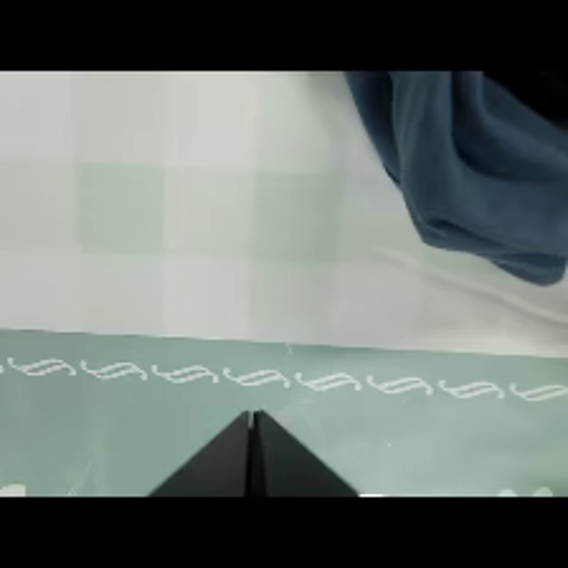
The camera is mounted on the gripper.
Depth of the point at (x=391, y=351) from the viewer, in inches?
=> About 11.6 inches from the camera.
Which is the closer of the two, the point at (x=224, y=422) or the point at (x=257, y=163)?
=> That's the point at (x=257, y=163).
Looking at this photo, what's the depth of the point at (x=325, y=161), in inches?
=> 10.3 inches from the camera.
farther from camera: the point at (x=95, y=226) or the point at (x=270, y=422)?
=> the point at (x=95, y=226)
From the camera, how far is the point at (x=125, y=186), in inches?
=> The depth is 10.5 inches.
